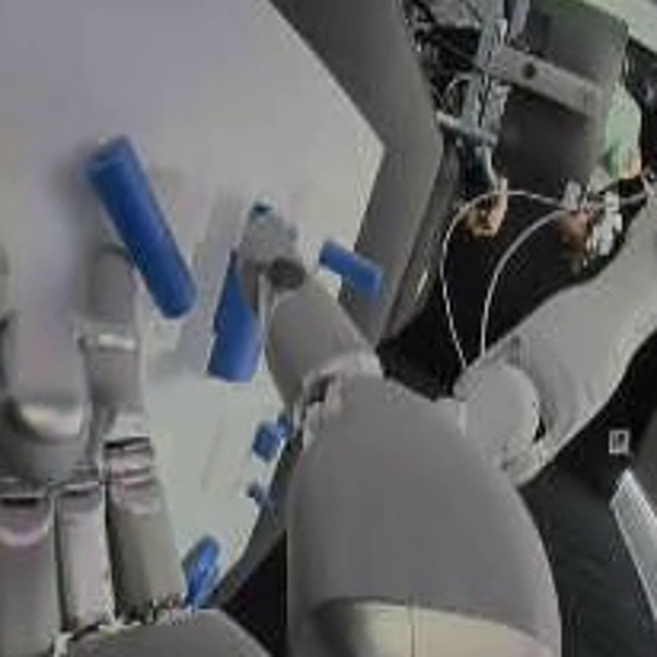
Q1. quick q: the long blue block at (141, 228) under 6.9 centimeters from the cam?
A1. no

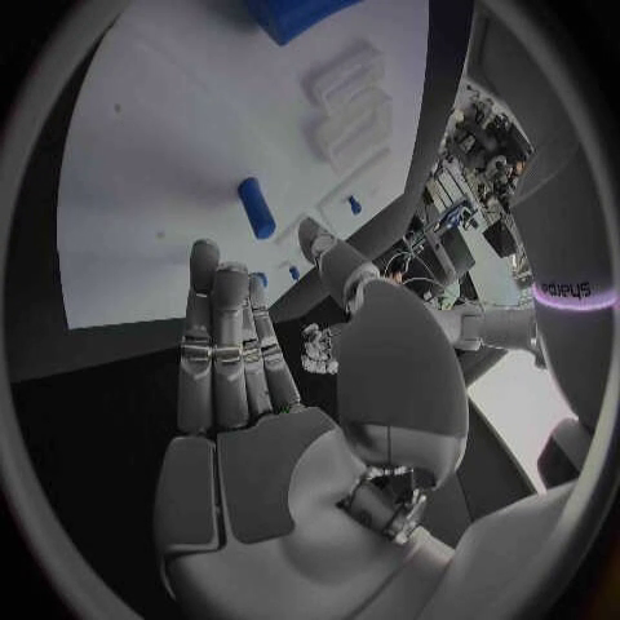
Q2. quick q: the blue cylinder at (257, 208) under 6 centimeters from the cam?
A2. no

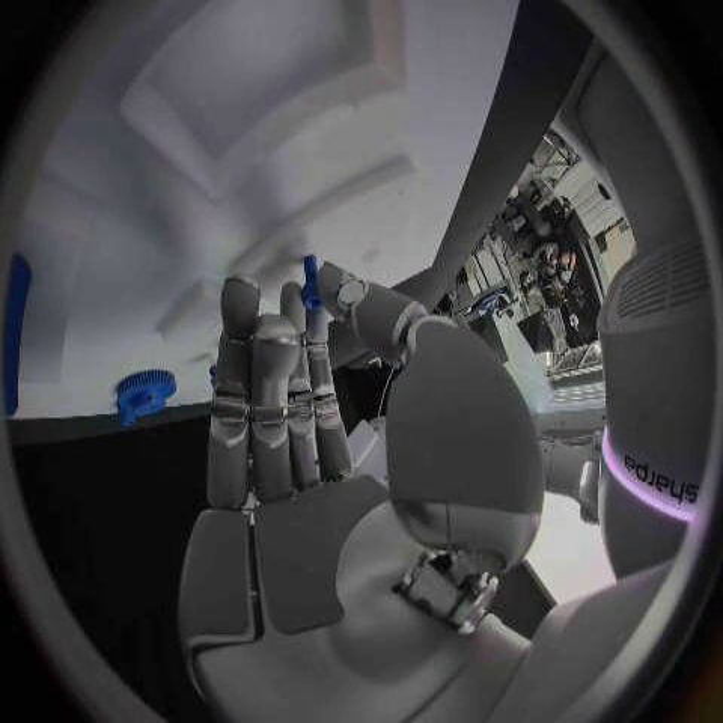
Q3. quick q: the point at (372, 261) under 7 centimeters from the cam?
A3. no

